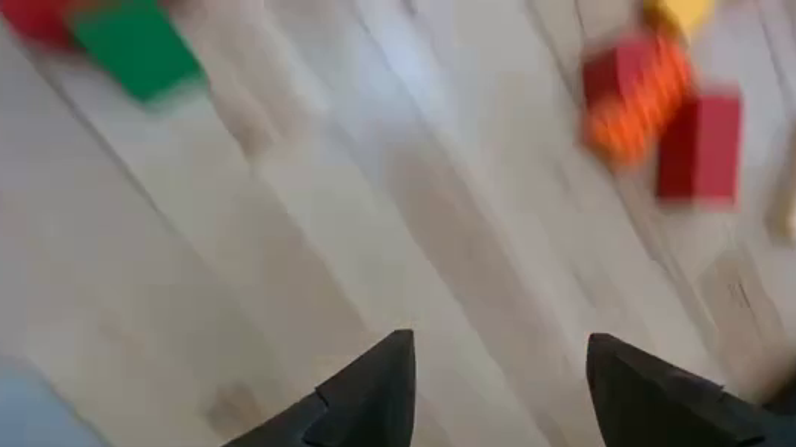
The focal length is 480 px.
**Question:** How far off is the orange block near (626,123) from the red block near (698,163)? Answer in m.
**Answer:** about 0.046 m

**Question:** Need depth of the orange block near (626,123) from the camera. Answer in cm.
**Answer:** about 24.5 cm

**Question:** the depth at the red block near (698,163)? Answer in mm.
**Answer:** about 253 mm

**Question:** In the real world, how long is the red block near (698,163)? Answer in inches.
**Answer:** about 2.2 in

